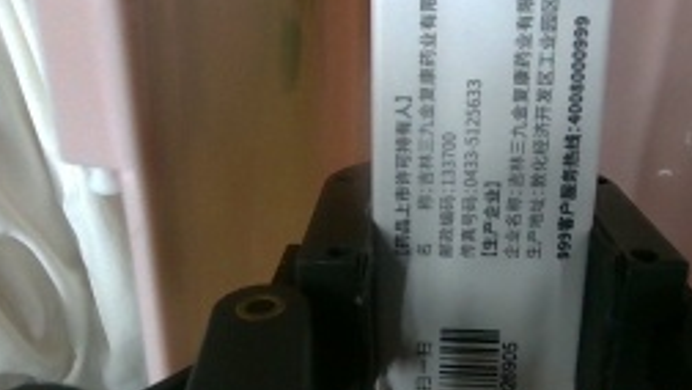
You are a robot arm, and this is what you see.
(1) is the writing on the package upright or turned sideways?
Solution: it's turned sideways, running up the package.
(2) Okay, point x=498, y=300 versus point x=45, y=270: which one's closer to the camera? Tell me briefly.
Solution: Point x=498, y=300 is closer to the camera.
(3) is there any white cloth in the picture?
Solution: yes, there's some white cloth along the left edge.
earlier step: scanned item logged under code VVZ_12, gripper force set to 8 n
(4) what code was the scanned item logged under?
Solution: VVZ_12
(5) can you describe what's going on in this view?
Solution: a black gripper is holding a white package with chinese text and a barcode on it. behind it there's something pink with a brownish area, and some shiny white fabric sits along the left side.
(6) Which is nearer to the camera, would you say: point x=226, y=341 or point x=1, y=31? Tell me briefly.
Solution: Point x=226, y=341.
